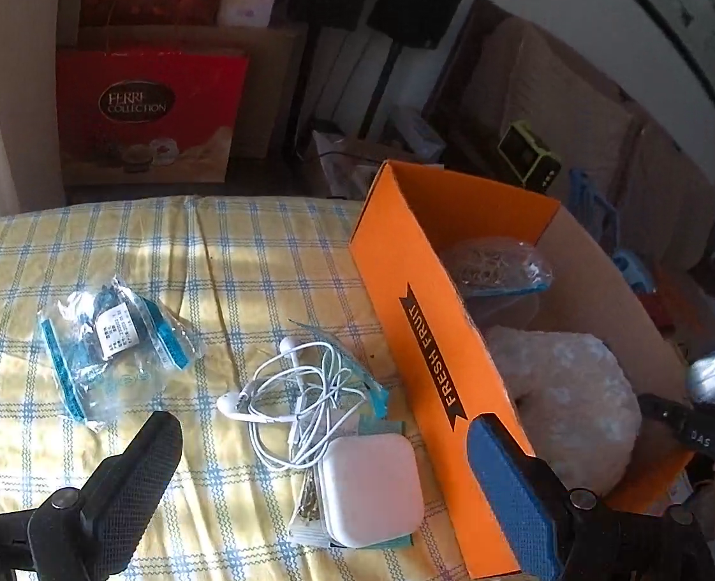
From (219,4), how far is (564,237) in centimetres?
62.5

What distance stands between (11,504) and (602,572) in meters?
0.254

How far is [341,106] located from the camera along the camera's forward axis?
1031mm

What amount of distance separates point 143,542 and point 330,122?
1.035 metres

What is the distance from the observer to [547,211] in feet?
1.319

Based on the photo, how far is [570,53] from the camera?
3.009 ft

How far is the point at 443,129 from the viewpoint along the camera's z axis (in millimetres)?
1008

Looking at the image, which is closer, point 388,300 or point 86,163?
point 388,300

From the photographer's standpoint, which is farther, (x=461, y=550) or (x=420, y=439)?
(x=420, y=439)

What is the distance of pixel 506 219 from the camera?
0.386 m

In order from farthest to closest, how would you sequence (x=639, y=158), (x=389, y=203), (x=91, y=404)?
(x=639, y=158) > (x=389, y=203) > (x=91, y=404)

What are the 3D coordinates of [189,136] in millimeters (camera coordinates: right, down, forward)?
(-262, -250, 556)

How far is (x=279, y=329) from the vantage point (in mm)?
274

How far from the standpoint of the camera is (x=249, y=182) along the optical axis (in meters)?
0.678

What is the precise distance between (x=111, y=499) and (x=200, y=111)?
0.599m

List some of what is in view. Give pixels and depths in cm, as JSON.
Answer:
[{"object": "white charger case", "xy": [370, 490], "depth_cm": 18.7}, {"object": "orange cardboard box", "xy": [429, 359], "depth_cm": 24.3}, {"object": "checked tablecloth", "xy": [123, 257], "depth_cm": 26.3}]

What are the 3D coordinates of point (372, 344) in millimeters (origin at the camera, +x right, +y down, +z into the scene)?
(11, 40, 293)

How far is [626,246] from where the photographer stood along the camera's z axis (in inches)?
49.83
